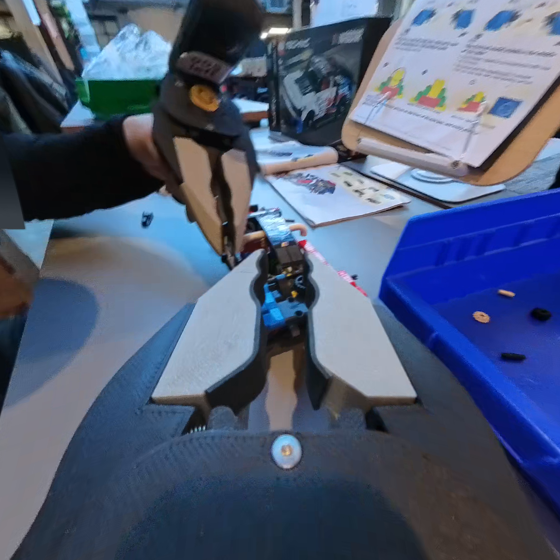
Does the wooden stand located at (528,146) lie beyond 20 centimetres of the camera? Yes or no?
Yes.
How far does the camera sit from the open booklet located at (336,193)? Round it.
48 centimetres.
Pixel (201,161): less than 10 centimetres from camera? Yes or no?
No.
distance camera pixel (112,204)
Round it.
33 centimetres.
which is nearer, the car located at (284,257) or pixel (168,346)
Pixel (168,346).
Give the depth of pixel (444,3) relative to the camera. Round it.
40 centimetres.
